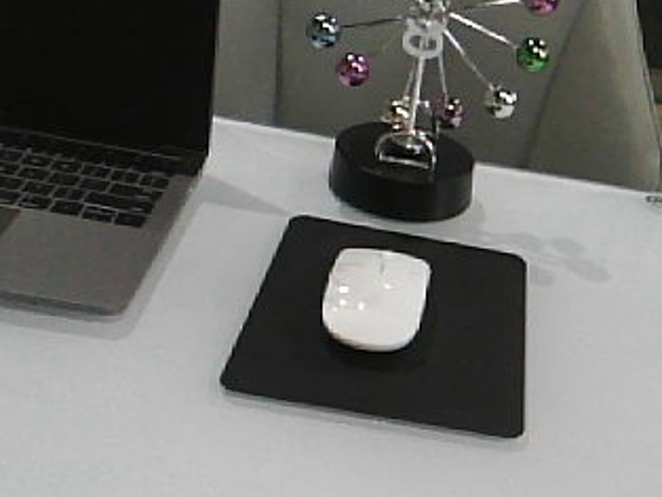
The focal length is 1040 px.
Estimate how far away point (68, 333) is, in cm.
55.8
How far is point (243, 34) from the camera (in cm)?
91.1
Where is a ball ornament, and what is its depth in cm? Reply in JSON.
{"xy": [426, 47], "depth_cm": 69.1}
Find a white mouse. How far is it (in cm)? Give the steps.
Location: (372, 295)
Opposite edges: (326, 290), (423, 309)
Apparent size = √((423 - 326)² + (309 - 290)²) = 99 px
Actual size ≈ 5.7 cm
Distance = focal length × actual size / apparent size = 1040 × 5.7 / 99 = 59.9 cm
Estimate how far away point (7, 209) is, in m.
0.634
